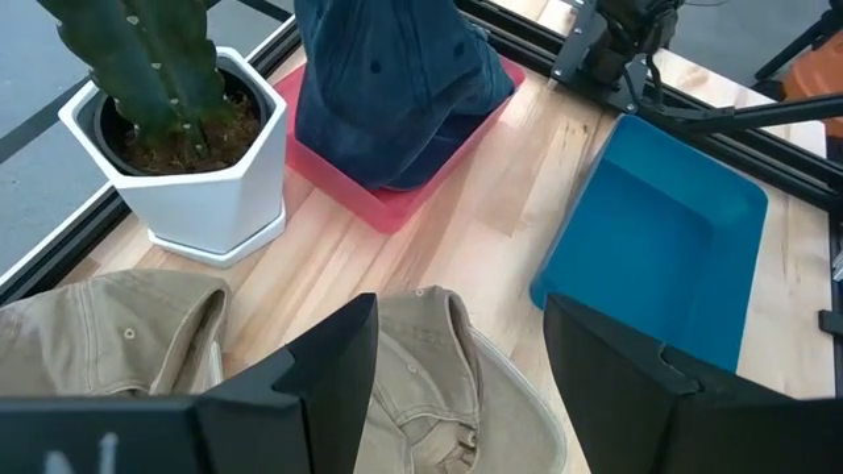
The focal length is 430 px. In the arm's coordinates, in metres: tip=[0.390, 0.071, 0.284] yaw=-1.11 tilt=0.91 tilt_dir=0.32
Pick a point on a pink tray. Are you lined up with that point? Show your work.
Pink tray: at (385, 208)
Going straight down, the gripper lands at: (377, 441)
Gap right in the image ≈ -0.008 m
Gap up in the image ≈ 0.189 m
Image right, in the arm's axes = (cos(yaw), sin(yaw)) = (cos(-1.11), sin(-1.11)) = (0.445, -0.896)
Image up, in the arm's axes = (-sin(yaw), cos(yaw)) = (0.896, 0.445)
Move = gap right × image right + gap up × image up = -0.008 × (0.445, -0.896) + 0.189 × (0.896, 0.445) = (0.166, 0.091) m
Target = tip + move = (0.390, 0.071) + (0.166, 0.091) = (0.556, 0.162) m
Distance to move = √(0.166² + 0.091²) = 0.189 m
Lined up (within 0.02 m)? 0.189 ≥ 0.02, so no
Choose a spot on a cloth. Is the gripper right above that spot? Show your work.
Cloth: at (405, 70)
Going straight down, the gripper lands at: (377, 441)
Gap right in the image ≈ -0.007 m (as if seen from straight overhead; perspective puts the point's pixel right of the landing spot)
Gap up in the image ≈ 0.224 m
Image right, in the arm's axes = (cos(yaw), sin(yaw)) = (cos(-1.11), sin(-1.11)) = (0.445, -0.896)
Image up, in the arm's axes = (-sin(yaw), cos(yaw)) = (0.896, 0.445)
Move = gap right × image right + gap up × image up = -0.007 × (0.445, -0.896) + 0.224 × (0.896, 0.445) = (0.198, 0.106) m
Target = tip + move = (0.390, 0.071) + (0.198, 0.106) = (0.588, 0.177) m
Distance to move = √(0.198² + 0.106²) = 0.225 m
Lined up (within 0.02 m)? 0.225 ≥ 0.02, so no
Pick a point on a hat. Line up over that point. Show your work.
Hat: at (461, 420)
Going straight down, the gripper lands at: (377, 441)
Gap right in the image ≈ 0.067 m
Gap up in the image ≈ 0.017 m
Image right, in the arm's axes = (cos(yaw), sin(yaw)) = (cos(-1.11), sin(-1.11)) = (0.445, -0.896)
Image up, in the arm's axes = (-sin(yaw), cos(yaw)) = (0.896, 0.445)
Move = gap right × image right + gap up × image up = 0.067 × (0.445, -0.896) + 0.017 × (0.896, 0.445) = (0.045, -0.052) m
Target = tip + move = (0.390, 0.071) + (0.045, -0.052) = (0.435, 0.019) m
Distance to move = √(0.045² + (-0.052)²) = 0.069 m
Lined up to begin with (within 0.02 m)? 0.069 ≥ 0.02, so no
